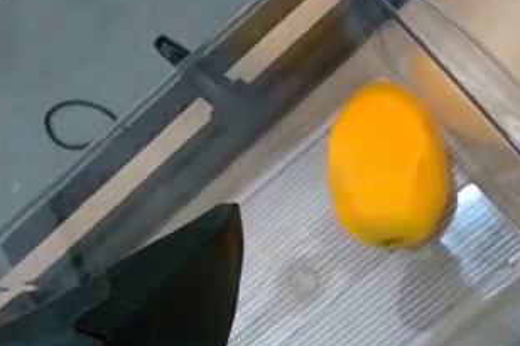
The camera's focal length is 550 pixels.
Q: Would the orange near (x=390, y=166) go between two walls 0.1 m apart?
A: Yes
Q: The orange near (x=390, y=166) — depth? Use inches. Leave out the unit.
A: 9.0
